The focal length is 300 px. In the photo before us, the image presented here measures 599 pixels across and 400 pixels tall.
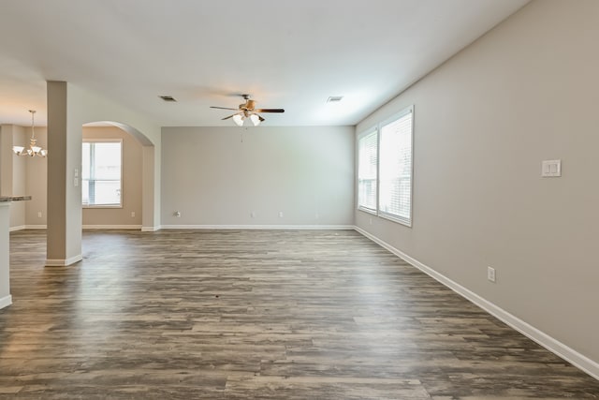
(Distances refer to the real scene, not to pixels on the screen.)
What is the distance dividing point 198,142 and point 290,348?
23.0ft

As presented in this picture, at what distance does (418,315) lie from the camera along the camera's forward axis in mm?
2766

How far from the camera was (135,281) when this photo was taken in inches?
146

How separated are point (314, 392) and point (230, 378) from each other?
52 cm

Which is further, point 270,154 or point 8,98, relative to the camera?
point 270,154

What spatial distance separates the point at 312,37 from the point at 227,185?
5.61 meters

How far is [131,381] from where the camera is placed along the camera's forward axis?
1806mm

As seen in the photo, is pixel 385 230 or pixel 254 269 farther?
pixel 385 230

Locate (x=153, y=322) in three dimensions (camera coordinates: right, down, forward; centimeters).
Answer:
(-125, 104, 258)

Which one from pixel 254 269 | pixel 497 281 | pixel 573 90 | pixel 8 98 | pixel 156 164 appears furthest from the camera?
pixel 156 164

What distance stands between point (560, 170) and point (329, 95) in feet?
12.1

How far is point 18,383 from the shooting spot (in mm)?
1790

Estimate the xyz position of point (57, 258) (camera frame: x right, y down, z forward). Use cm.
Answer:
(-352, 84, 441)

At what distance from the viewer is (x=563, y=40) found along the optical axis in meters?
2.11

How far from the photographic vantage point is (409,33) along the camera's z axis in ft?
9.84

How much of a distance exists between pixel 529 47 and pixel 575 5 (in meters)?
0.39

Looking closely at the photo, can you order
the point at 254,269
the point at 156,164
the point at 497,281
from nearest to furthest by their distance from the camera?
the point at 497,281 < the point at 254,269 < the point at 156,164

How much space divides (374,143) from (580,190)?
4.65m

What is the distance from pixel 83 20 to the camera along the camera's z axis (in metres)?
2.80

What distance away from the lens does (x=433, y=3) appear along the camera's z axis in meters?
2.50

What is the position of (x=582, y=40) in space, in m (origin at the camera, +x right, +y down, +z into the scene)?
(1.85, -1.04, 1.98)

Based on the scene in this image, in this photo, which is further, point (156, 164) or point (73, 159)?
point (156, 164)

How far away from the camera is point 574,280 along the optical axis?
2029 millimetres
